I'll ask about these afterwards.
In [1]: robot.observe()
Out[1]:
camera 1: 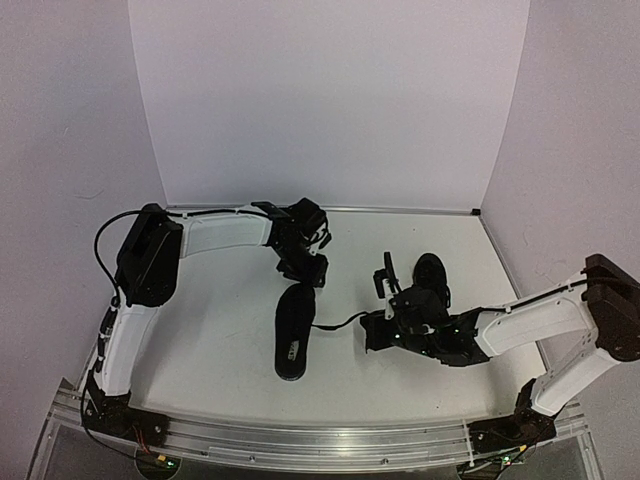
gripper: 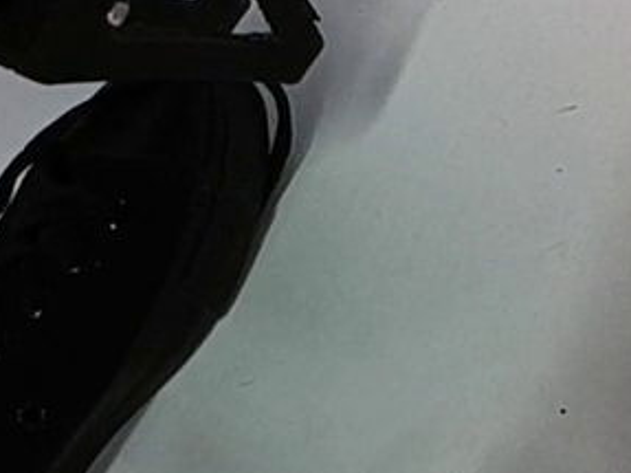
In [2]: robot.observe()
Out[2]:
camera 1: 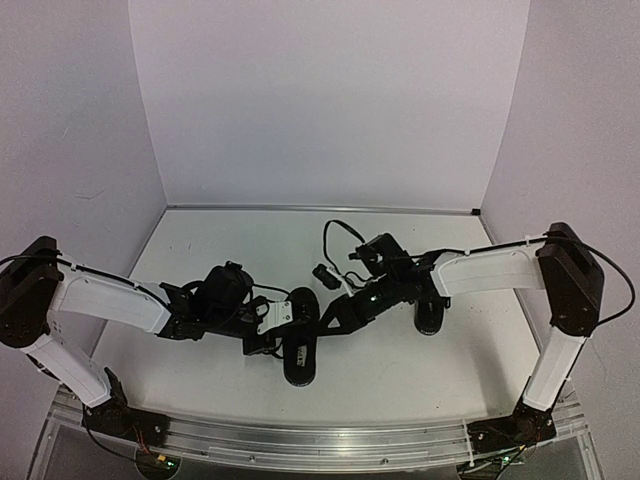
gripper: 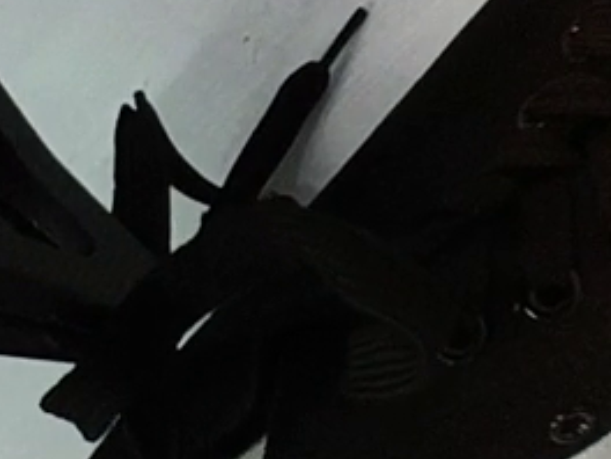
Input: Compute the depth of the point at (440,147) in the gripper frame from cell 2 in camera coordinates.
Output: 15.1 centimeters
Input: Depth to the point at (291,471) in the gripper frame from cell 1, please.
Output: 19.6 centimeters
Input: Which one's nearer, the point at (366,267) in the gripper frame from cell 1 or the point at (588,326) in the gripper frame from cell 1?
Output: The point at (588,326) in the gripper frame from cell 1
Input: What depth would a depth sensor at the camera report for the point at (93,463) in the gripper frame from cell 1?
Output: 21.3 centimeters
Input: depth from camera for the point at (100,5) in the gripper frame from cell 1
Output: 15.1 centimeters
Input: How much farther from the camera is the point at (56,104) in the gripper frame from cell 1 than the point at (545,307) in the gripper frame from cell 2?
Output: 19.9 centimeters
